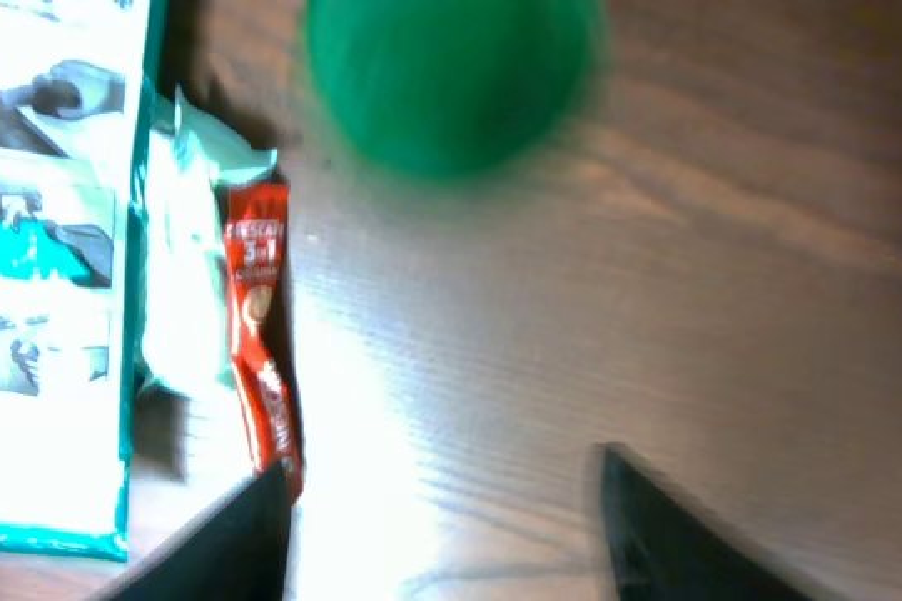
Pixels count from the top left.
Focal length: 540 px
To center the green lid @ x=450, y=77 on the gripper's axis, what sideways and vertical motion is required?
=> 0.6 cm to the right, then 6.1 cm up.
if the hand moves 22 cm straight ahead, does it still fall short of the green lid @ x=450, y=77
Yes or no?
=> No.
